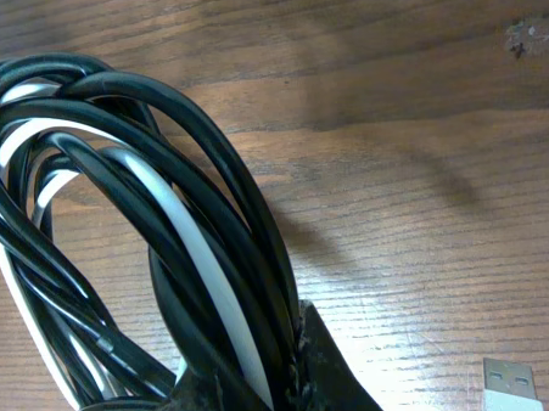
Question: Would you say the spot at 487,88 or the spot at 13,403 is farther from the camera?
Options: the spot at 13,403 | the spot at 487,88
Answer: the spot at 13,403

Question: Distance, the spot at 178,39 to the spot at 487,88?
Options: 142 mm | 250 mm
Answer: 142 mm

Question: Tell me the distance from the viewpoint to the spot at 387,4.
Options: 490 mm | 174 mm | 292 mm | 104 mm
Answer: 174 mm

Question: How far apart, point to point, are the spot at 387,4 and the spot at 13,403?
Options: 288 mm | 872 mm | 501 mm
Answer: 288 mm

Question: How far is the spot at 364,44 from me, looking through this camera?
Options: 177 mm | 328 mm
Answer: 177 mm

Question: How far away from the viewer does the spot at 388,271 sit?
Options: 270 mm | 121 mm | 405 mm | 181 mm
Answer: 181 mm

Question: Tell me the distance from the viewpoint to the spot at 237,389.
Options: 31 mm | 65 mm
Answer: 65 mm

